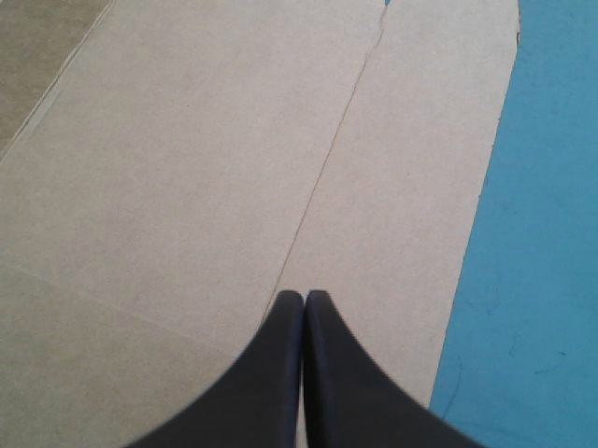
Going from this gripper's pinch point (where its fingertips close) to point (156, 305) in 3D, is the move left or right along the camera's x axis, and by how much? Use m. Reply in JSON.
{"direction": "left", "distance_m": 0.081}

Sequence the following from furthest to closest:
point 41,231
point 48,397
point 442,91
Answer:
point 442,91 → point 41,231 → point 48,397

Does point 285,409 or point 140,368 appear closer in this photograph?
point 285,409

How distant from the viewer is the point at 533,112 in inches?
12.38

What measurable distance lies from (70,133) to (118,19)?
98 mm

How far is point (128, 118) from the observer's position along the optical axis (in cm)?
30.8

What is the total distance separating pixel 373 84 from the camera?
1.058 ft

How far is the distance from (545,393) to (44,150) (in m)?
0.327

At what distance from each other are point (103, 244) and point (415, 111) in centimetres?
21.7

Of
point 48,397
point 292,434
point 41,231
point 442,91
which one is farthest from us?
point 442,91

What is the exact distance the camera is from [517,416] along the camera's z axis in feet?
0.798

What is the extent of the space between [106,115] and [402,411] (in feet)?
0.960

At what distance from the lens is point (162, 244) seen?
27.6 centimetres

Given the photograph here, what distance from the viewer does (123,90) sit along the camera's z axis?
0.317 meters

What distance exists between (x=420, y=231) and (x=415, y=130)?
0.072 meters

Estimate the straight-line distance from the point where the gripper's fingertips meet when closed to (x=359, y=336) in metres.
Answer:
0.145

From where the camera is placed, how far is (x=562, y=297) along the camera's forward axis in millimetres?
267

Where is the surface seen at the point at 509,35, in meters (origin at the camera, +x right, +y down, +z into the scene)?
(0.154, -0.121, 0.339)

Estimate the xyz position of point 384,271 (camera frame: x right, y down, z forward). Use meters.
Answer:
(0.051, 0.041, 0.271)

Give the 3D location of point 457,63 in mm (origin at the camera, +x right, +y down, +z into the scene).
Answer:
(113, -98, 329)

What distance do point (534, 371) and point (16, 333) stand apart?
0.282 metres

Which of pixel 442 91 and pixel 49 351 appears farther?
pixel 442 91

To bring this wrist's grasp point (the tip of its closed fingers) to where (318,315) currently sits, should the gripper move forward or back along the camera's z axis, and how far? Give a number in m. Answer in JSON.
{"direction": "back", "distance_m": 0.020}

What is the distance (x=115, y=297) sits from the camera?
26.3 centimetres

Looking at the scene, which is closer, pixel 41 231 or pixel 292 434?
pixel 292 434

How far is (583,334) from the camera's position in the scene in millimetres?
259

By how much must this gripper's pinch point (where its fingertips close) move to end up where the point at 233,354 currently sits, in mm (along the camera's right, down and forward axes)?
(-36, 51, 130)
